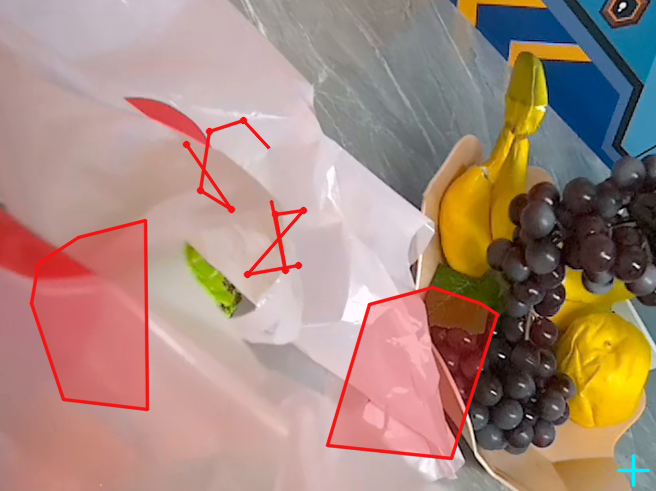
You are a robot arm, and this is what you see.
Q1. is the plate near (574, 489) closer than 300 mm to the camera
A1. no

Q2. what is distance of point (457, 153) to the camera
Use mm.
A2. 444

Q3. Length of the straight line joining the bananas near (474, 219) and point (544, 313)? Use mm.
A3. 76

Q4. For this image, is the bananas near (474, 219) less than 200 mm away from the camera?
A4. no

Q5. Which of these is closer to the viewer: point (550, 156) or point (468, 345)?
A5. point (468, 345)

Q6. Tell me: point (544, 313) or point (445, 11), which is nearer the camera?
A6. point (544, 313)

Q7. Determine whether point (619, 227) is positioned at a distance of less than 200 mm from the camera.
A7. no

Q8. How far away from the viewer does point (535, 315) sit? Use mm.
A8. 402

